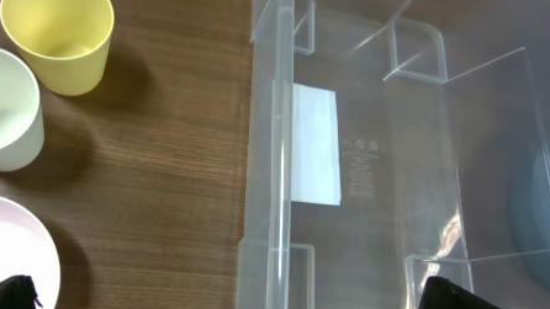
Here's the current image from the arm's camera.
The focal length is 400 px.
> How far is the spot at pixel <149, 3> from where the picture was taken in centimetres? Format: JSON
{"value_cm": 39.0}
> Range to the spot at pixel <185, 138> in centimetres? Format: JSON
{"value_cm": 36.0}
> So how far away from us is the spot at pixel <323, 229> in this picture in centimetres? Format: JSON
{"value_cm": 38.1}
